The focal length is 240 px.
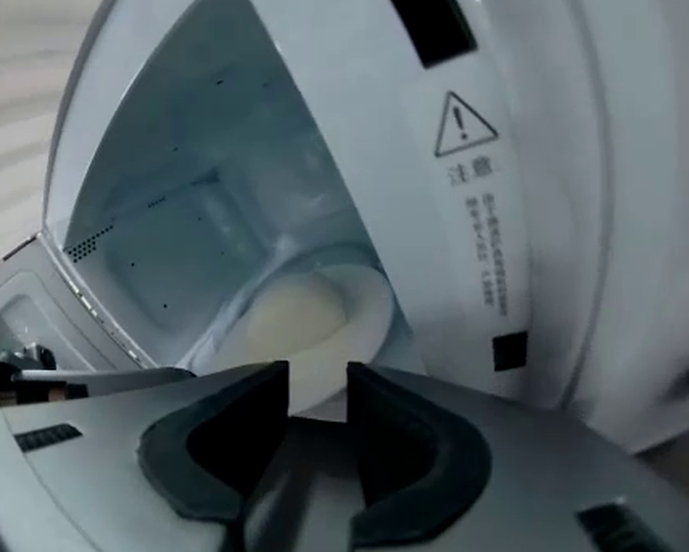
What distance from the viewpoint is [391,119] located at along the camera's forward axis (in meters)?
0.04

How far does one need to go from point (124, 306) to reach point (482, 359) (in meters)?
0.31

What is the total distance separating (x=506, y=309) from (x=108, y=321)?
31.6 centimetres

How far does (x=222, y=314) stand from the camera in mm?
301

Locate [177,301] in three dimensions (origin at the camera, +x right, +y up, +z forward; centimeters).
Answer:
(-21.1, -3.8, 26.9)

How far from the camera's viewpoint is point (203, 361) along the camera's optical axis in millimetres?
230

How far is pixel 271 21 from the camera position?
0.03 meters

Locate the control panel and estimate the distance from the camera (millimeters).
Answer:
[493, 203], 50 millimeters

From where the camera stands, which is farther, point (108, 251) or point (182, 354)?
point (182, 354)

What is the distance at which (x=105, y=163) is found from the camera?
0.08 m

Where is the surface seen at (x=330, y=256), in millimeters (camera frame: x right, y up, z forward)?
(-16, 23, 287)

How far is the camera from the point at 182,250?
291 millimetres

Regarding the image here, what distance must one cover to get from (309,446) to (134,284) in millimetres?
246

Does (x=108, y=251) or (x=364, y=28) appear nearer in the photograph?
(x=364, y=28)

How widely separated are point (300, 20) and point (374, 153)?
3.4 centimetres

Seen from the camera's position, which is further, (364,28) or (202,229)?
(202,229)

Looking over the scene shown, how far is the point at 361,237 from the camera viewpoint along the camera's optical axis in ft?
0.96

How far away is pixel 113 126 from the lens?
0.196ft
